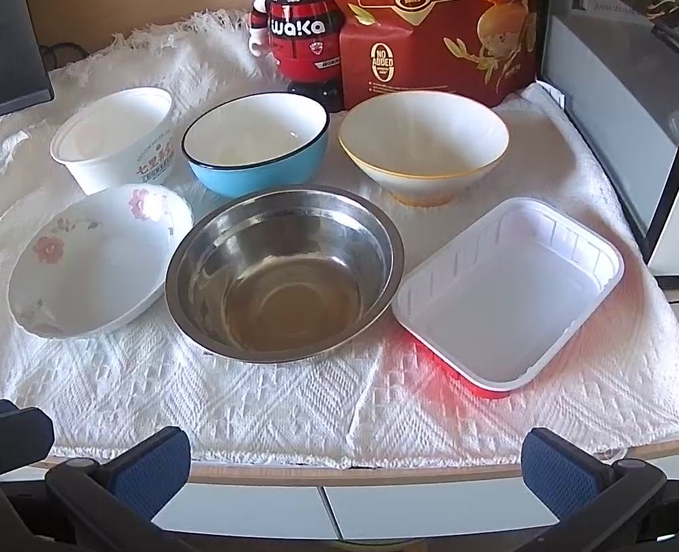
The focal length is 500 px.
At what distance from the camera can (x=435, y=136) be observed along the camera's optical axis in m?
0.487

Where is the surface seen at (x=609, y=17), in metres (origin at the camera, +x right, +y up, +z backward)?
(0.251, 0.250, -0.391)

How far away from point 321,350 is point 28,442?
7.17 inches

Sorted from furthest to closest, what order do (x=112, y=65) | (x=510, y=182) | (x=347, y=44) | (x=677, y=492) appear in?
1. (x=112, y=65)
2. (x=347, y=44)
3. (x=510, y=182)
4. (x=677, y=492)

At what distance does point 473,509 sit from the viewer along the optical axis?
31.1 cm

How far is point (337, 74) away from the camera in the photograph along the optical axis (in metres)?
0.559

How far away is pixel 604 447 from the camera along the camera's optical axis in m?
0.283

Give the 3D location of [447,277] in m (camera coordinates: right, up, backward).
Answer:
(0.082, -0.001, -0.386)

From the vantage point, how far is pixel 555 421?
306mm

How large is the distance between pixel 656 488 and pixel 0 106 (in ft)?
2.506

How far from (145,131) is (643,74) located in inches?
20.85

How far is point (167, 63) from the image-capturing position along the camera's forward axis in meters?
0.617

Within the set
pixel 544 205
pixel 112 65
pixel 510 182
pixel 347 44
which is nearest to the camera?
pixel 544 205

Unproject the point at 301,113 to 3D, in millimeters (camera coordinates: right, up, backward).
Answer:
(-38, 162, -489)

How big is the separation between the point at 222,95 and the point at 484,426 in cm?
49.8

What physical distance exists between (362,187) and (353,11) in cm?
20.1

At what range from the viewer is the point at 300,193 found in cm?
40.4

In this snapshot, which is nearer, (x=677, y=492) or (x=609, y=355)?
(x=677, y=492)

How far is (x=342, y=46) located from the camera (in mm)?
532

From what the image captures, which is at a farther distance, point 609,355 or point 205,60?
point 205,60

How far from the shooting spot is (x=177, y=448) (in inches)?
4.67

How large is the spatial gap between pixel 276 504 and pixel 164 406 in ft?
0.346

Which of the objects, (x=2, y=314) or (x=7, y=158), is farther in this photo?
(x=7, y=158)
